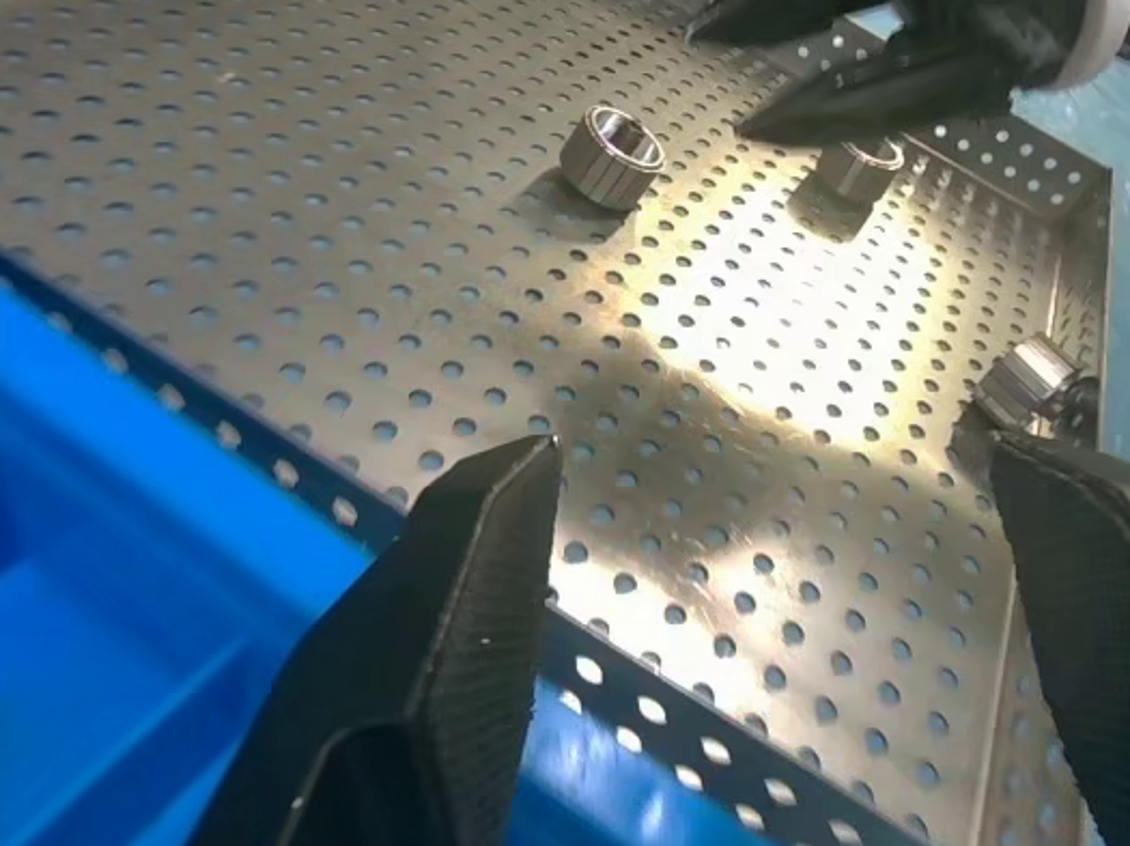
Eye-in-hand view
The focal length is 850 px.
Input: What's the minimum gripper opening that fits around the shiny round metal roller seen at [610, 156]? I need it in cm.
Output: 3.4 cm
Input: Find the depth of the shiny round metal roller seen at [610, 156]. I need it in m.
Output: 0.308 m
